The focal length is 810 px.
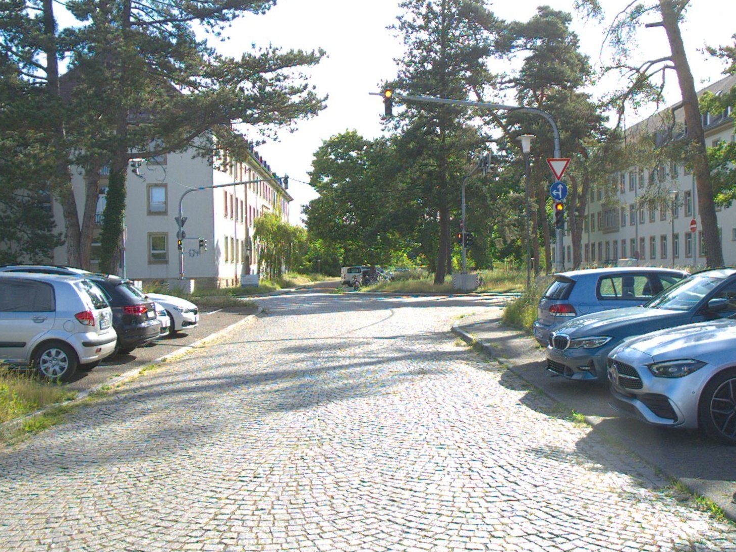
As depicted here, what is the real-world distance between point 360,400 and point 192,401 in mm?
1994

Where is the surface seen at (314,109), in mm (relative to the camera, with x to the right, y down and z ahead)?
(-2135, -6267, 32096)

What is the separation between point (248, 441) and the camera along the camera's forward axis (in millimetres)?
7352

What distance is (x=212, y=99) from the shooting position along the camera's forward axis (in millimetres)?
28214

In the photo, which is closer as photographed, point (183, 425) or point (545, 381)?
point (183, 425)

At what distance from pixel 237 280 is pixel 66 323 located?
193ft

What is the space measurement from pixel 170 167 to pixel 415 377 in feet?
171

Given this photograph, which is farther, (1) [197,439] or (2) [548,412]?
(2) [548,412]

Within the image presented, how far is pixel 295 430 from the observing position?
25.5 feet

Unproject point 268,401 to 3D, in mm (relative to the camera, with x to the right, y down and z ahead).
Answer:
(-1150, 1386, 9471)

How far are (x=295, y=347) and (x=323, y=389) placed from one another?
591 centimetres

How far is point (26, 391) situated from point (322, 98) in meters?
23.3

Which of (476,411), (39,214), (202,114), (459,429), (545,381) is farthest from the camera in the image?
(39,214)

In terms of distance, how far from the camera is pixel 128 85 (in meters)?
30.5

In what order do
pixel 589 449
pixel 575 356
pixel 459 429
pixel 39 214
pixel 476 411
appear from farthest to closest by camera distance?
pixel 39 214, pixel 575 356, pixel 476 411, pixel 459 429, pixel 589 449

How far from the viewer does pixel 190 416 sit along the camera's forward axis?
28.6 feet

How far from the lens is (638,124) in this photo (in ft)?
107

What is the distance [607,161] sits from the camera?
99.8 ft

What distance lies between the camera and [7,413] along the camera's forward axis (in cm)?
875

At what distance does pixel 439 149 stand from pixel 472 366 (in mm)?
41269

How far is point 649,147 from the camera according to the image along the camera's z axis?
32478 millimetres

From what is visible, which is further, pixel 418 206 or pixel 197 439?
pixel 418 206

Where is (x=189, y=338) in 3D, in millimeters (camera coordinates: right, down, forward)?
(-4243, 1428, 19473)
